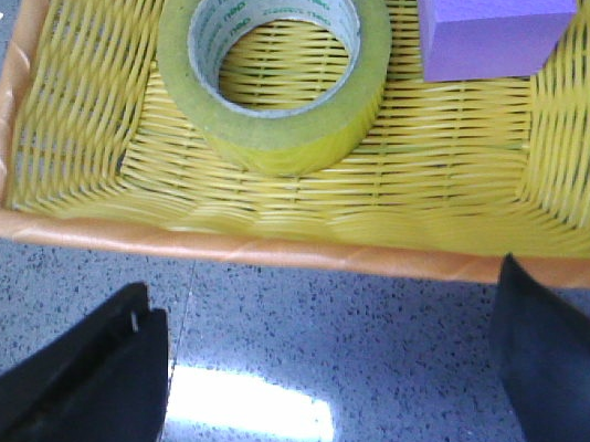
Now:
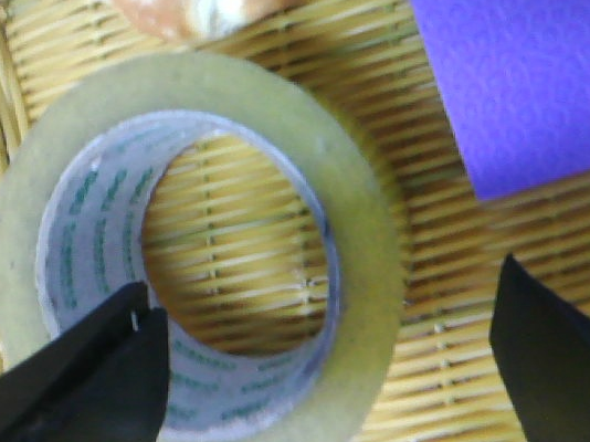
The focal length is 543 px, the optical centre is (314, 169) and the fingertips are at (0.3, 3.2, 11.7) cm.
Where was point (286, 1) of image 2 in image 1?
out of view
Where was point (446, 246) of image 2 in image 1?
[400, 111]
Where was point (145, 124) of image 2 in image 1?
out of view
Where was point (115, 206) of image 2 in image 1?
[228, 23]
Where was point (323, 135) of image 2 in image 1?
out of view
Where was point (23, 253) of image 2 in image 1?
[190, 4]
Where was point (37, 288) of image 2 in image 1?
[190, 23]
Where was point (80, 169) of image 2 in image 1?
out of view
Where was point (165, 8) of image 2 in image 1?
out of view
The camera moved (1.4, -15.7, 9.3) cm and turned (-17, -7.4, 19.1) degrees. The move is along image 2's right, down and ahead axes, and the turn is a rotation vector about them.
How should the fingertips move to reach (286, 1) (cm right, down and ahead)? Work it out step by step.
Match in image 1: out of view, so can't triangulate
Depth by eye ≈ 16.1 cm
Right of the camera = (x − centre x) × depth / focal length = (286 − 314) × 16.1 / 543 = -0.8 cm
Down from the camera = (y − centre y) × depth / focal length = (1 − 169) × 16.1 / 543 = -5.0 cm
From the fingertips = (right, down, depth) − fingertips = (-0.8, -5.0, 16.1) − (0.3, 3.2, 11.7) = (-1.1, -8.2, 4.4) cm
Is that point where the fingertips would close? no
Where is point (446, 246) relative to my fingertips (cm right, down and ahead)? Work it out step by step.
Match in image 1: (400, 111)
Lens distortion: small
Corrected for the turn = (400, 111) rotated by (17, 7.4, -19.1) degrees = (428, -106)
Disparity in y = -106 − 246 = -352 px
Pixels from centre = -106 − 169 = -275 px
Depth = (focal length × move down − pixels from centre × move ahead) / disparity = (543 × (-15.7) − (-275) × 9.3) / (-352) = (-8525.1 − (-2557.5)) / (-352) = -5967.6 / (-352) = 17.0 cm
Right of the camera = (x − centre x) × depth / focal length = (446 − 314) × 17.0 / 543 = 4.1 cm
Down from the camera = (y − centre y) × depth / focal length = (246 − 169) × 17.0 / 543 = 2.4 cm
From the fingertips = (right, down, depth) − fingertips = (4.1, 2.4, 17.0) − (0.3, 3.2, 11.7) = (3.8, -0.8, 5.3) cm
Is that point where the fingertips would close? no
